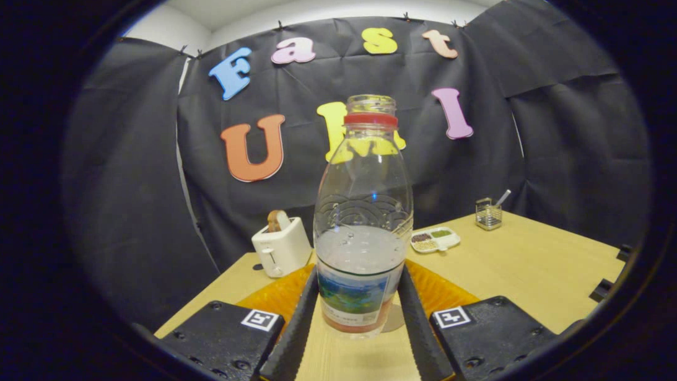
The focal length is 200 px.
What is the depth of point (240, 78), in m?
0.796
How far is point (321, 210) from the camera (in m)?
0.106
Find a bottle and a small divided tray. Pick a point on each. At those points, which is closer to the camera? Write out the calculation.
Bottle: at (365, 195), depth: about 9.5 cm
Small divided tray: at (431, 240), depth: about 62.0 cm
Comparison: 9.5 < 62.0
Closer to the camera: bottle
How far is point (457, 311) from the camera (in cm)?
6.5
